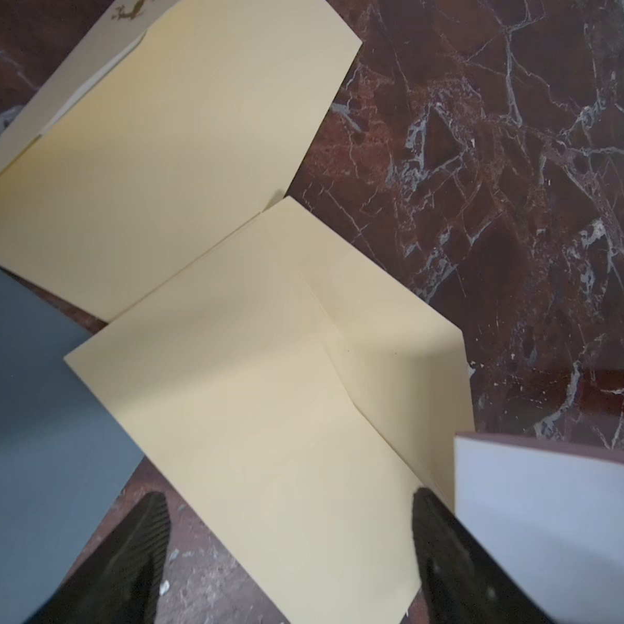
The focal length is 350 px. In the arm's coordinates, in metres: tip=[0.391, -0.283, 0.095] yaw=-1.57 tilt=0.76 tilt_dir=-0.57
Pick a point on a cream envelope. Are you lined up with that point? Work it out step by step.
Cream envelope: pixel (278, 375)
Where the gripper would land, going straight down: (215, 448)
Gap right in the image ≈ 0.032 m
Gap up in the image ≈ 0.031 m
Image right, in the arm's axes = (cos(yaw), sin(yaw)) = (cos(-1.57), sin(-1.57)) = (0.001, -1.000)
Image up, in the arm's axes = (-sin(yaw), cos(yaw)) = (1.000, 0.001)
Move = gap right · image right + gap up · image up = 0.032 · (0.001, -1.000) + 0.031 · (1.000, 0.001) = (0.031, -0.032) m
New position = tip + move = (0.391, -0.283) + (0.031, -0.032) = (0.422, -0.315) m
Length of the move = √(0.031² + (-0.032)²) = 0.045 m
Lined up (within 0.02 m)? 0.045 ≥ 0.02, so no
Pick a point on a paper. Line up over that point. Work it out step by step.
Paper: pixel (177, 148)
Where the gripper would land, going straight down: (215, 448)
Gap right in the image ≈ -0.024 m
Gap up in the image ≈ 0.133 m
Image right, in the arm's axes = (cos(yaw), sin(yaw)) = (cos(-1.57), sin(-1.57)) = (0.001, -1.000)
Image up, in the arm's axes = (-sin(yaw), cos(yaw)) = (1.000, 0.001)
Move = gap right · image right + gap up · image up = -0.024 · (0.001, -1.000) + 0.133 · (1.000, 0.001) = (0.133, 0.024) m
New position = tip + move = (0.391, -0.283) + (0.133, 0.024) = (0.524, -0.259) m
Length of the move = √(0.133² + 0.024²) = 0.135 m
Lined up to begin with (within 0.02 m)? 0.135 ≥ 0.02, so no
